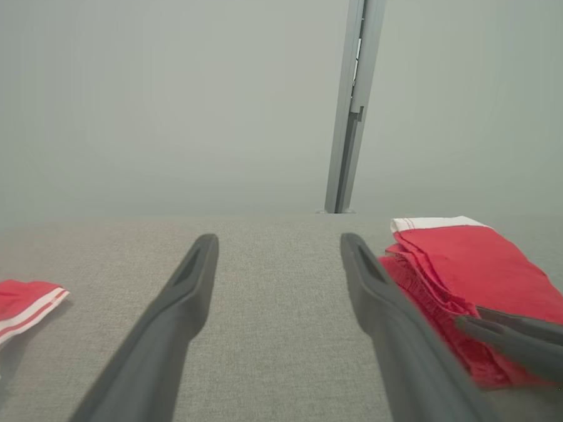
[request] Is point x=414, y=15 less than 27 cm out from the lens?
[reply] No.
[request] How far does the camera sit from point x=121, y=257?
[reply] About 34.9 cm.
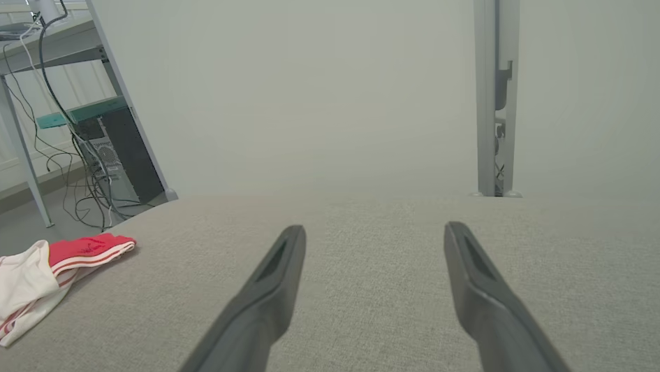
[request] Is point x=288, y=267 less than 6.6 cm out from the lens?
[reply] No.
[request] How far does the camera sit from the garment at x=13, y=287?
[reply] About 39.6 cm.
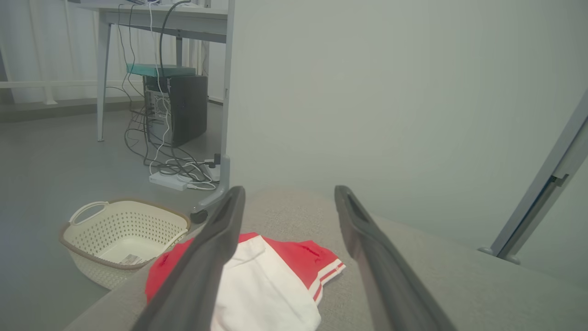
[request] Is point x=82, y=164 less than 60 cm out from the lens?
[reply] No.
[request] How far does the camera sit from point x=106, y=114?
[reply] About 201.0 cm.
